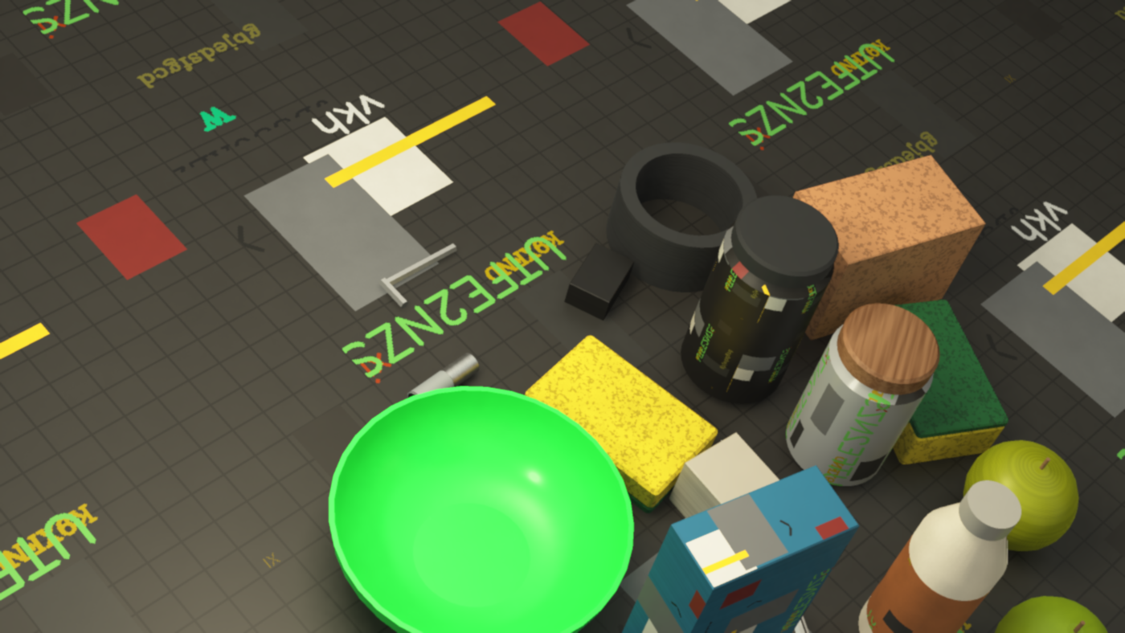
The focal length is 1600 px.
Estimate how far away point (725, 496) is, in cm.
95.2
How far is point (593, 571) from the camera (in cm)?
92.8
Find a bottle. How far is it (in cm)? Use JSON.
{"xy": [946, 565], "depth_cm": 87.0}
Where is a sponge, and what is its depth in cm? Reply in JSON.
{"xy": [626, 418], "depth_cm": 99.7}
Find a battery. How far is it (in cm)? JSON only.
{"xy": [449, 375], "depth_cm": 100.6}
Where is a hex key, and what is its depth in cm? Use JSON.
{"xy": [411, 271], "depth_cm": 106.5}
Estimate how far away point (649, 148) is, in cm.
111.6
